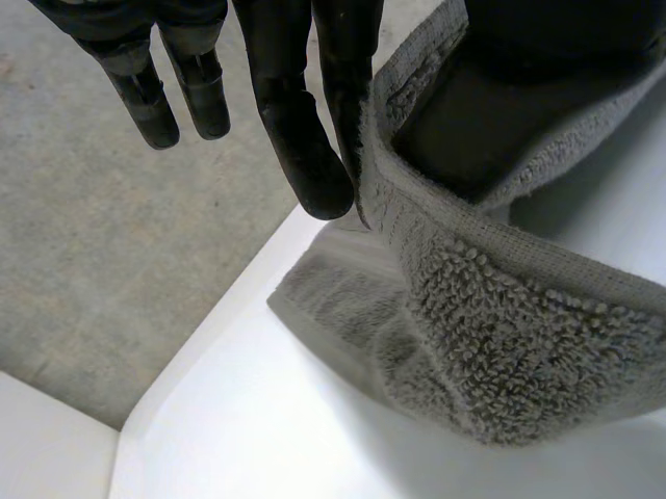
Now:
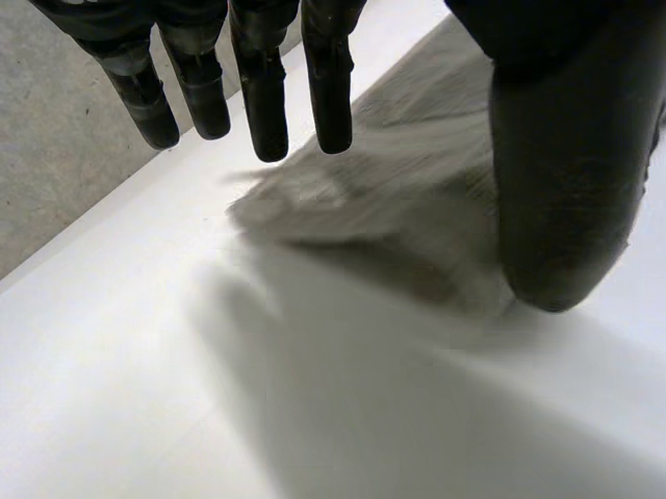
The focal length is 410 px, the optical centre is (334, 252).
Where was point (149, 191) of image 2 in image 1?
[282, 271]
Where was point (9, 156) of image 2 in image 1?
[164, 256]
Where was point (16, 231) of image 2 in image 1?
[175, 318]
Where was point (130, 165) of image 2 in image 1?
[256, 243]
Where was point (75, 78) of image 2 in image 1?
[204, 178]
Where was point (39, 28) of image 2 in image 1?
[174, 146]
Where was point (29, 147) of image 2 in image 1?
[177, 244]
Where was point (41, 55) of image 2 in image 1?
[177, 167]
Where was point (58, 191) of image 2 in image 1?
[203, 278]
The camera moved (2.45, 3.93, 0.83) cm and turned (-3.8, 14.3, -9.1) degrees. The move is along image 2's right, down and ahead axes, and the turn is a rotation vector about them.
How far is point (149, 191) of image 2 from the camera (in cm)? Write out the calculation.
Same point in image 1: (282, 271)
Lens distortion: small
With the camera's turn undone = (282, 271) rotated by (3.8, -14.3, 9.1) degrees = (172, 227)
Disparity in y = 227 − 191 = 36 px
Pixels from centre = 227 − 252 = -25 px
Depth = (focal length × move down − pixels from centre × move ahead) / disparity = (410 × 3.93 − (-25) × 0.83) / 36 = (1611.3 − (-20.75)) / 36 = 1632.05 / 36 = 45.3 cm
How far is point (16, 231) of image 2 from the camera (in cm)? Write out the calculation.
Same point in image 1: (175, 318)
Lens distortion: small
With the camera's turn undone = (175, 318) rotated by (3.8, -14.3, 9.1) degrees = (36, 260)
Disparity in y = 260 − 231 = 29 px
Pixels from centre = 260 − 252 = 8 px
Depth = (focal length × move down − pixels from centre × move ahead) / disparity = (410 × 3.93 − 8 × 0.83) / 29 = (1611.3 − 6.64) / 29 = 1604.66 / 29 = 55.3 cm
